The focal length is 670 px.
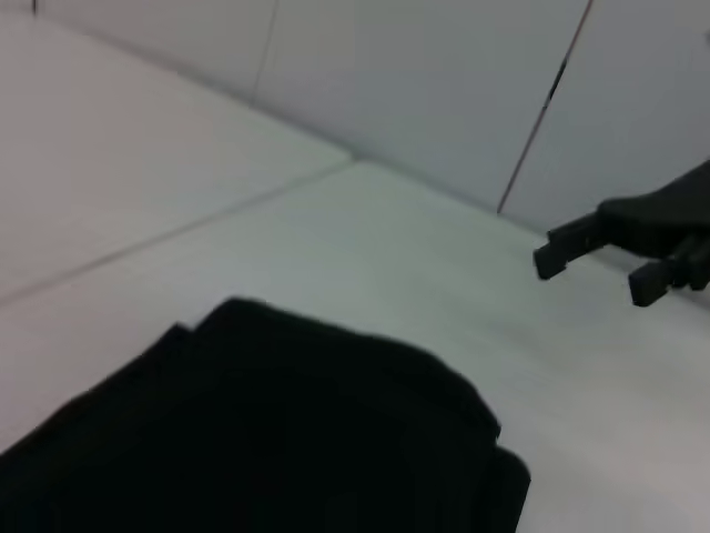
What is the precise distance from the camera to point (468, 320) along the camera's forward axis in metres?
0.61

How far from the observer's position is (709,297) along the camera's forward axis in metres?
0.82

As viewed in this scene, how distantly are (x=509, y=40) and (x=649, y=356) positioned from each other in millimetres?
411

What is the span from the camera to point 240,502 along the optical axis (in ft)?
1.13

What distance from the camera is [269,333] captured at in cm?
47.2

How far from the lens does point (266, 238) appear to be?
0.63m

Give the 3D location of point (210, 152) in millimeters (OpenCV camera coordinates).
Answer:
(-158, -136, 776)

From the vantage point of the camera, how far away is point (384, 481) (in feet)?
1.27

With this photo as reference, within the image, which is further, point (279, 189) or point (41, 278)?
point (279, 189)

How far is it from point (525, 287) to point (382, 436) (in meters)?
0.35

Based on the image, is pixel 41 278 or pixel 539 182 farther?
pixel 539 182

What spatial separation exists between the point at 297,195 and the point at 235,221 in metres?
0.12

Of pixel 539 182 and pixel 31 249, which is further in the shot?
pixel 539 182

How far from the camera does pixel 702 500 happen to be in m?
0.48

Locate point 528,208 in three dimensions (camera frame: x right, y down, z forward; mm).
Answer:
(235, -82, 881)

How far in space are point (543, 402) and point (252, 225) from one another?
0.30 metres

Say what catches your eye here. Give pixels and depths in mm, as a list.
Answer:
- table [366,244]: 684 mm
- shirt [255,433]: 388 mm

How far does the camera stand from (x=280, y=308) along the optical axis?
0.50 meters
